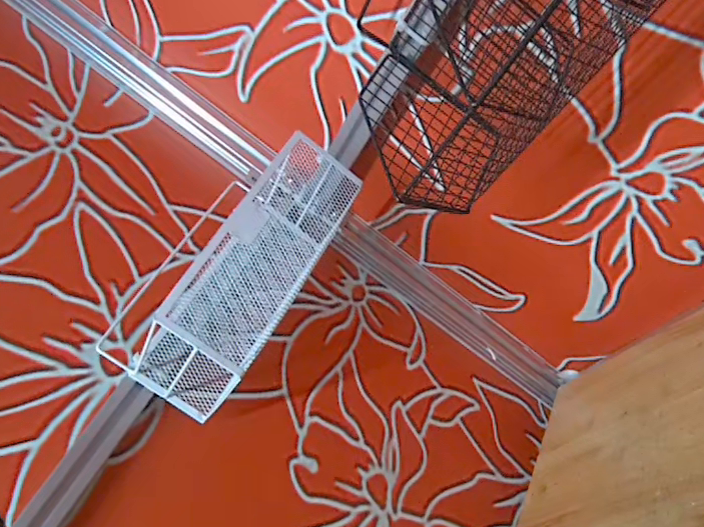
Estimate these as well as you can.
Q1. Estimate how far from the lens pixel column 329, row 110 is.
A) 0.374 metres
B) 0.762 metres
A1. B) 0.762 metres

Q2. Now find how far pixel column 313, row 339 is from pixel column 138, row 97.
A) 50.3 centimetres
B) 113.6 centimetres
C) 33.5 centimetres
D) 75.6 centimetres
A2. C) 33.5 centimetres

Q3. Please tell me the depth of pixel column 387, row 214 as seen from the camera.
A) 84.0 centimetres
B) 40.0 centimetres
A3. A) 84.0 centimetres

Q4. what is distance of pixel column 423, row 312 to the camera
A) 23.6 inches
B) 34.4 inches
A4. B) 34.4 inches

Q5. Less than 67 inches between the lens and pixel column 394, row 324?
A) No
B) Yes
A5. B) Yes

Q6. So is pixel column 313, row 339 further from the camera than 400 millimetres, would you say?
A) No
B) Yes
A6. B) Yes

